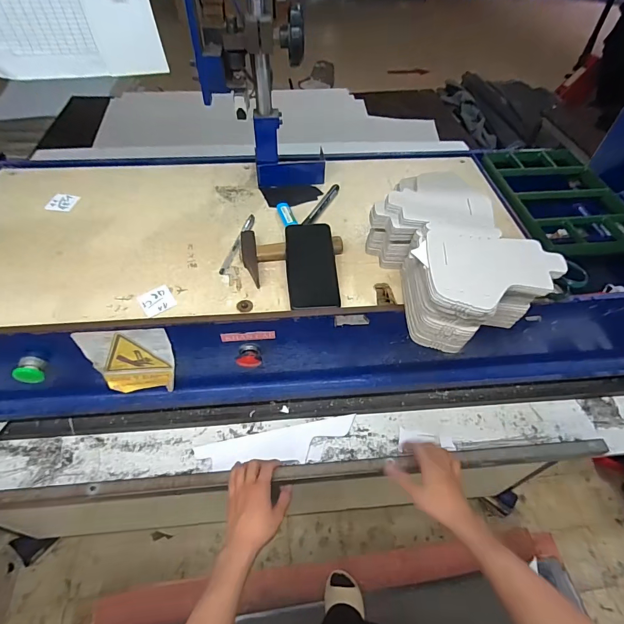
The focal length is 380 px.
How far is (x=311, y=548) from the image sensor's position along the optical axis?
1481mm

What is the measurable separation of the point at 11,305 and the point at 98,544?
4.121 ft

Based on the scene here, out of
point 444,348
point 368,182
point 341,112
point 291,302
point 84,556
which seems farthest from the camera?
point 341,112

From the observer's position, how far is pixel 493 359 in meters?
0.707

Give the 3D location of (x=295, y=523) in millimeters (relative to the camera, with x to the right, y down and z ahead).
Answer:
(-68, 853, 1530)

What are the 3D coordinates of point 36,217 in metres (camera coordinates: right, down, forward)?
(-0.493, -0.168, 0.678)

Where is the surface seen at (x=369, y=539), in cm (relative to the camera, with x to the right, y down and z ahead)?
(22.9, 90.8, 151.2)

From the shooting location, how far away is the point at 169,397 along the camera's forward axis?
669 mm

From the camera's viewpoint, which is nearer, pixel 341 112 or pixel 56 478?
pixel 56 478

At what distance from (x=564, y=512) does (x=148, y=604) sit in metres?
1.605

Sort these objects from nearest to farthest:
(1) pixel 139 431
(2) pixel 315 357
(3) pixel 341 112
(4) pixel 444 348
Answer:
(4) pixel 444 348, (2) pixel 315 357, (1) pixel 139 431, (3) pixel 341 112

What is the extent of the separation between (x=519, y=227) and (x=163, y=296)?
2.060 ft

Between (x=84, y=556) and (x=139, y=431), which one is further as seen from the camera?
(x=84, y=556)

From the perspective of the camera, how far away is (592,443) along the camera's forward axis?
70.1cm

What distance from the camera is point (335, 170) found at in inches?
30.88

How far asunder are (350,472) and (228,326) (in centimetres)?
33.0

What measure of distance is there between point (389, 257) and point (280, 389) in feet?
1.005

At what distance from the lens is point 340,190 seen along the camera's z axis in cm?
74.9

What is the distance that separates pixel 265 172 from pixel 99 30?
0.330m

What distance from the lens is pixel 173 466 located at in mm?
676

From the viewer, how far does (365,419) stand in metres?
0.743

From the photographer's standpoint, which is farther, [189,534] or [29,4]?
[189,534]

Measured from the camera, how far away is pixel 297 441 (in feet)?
2.322
